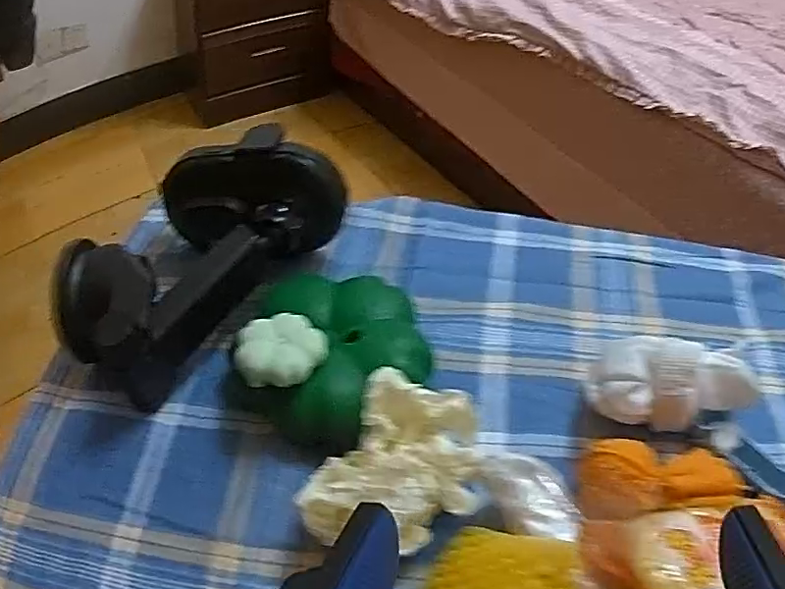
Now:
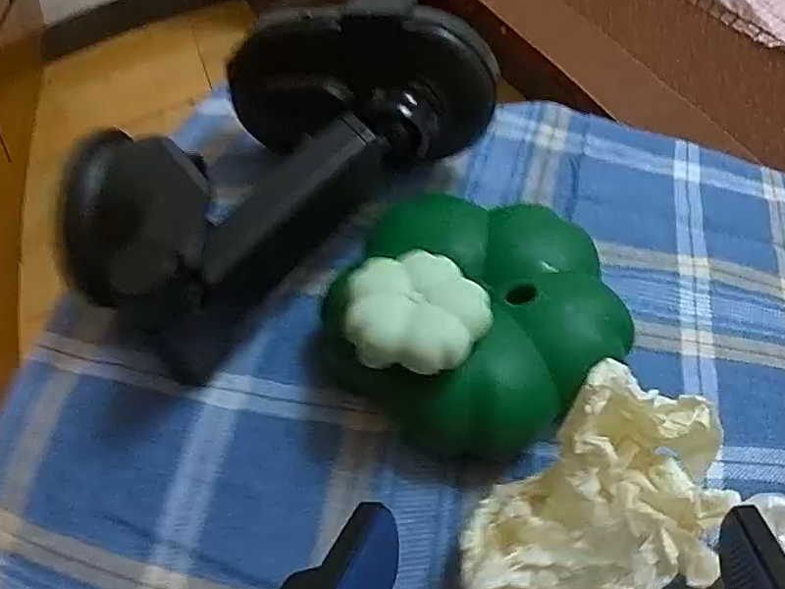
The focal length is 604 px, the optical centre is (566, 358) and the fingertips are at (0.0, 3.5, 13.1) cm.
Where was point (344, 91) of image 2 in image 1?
[239, 205]
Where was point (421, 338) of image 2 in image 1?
[278, 364]
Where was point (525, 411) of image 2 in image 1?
[348, 409]
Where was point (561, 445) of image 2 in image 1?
[362, 424]
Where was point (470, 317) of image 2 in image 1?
[312, 351]
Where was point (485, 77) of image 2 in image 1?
[337, 188]
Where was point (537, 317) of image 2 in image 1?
[362, 350]
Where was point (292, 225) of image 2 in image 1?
[207, 300]
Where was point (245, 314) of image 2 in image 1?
[182, 362]
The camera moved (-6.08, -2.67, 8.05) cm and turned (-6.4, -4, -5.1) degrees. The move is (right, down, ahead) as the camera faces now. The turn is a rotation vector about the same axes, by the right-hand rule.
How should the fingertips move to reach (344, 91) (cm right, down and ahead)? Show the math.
Match in image 1: (239, 205)
Lens distortion: too large to triangulate
Estimated depth ≈ 19.3 cm
Right of the camera ≈ -8.0 cm
Down from the camera ≈ -9.6 cm
Offset = (right, down, depth) - fingertips = (-8.0, -9.6, 19.3) - (0.0, 3.5, 13.1) = (-8.0, -13.1, 6.2) cm
Would closing now pinch that exact spot? no
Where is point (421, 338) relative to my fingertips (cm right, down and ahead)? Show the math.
Match in image 1: (278, 364)
Lens distortion: too large to triangulate
Estimated depth ≈ 14.5 cm
Right of the camera = (x - centre x) * depth / focal length = (421 - 566) * 14.5 / 604 = -3.5 cm
Down from the camera = (y - centre y) * depth / focal length = (338 - 358) * 14.5 / 604 = -0.5 cm
Offset = (right, down, depth) - fingertips = (-3.5, -0.5, 14.5) - (0.0, 3.5, 13.1) = (-3.5, -4.0, 1.4) cm
Would closing now pinch that exact spot? no
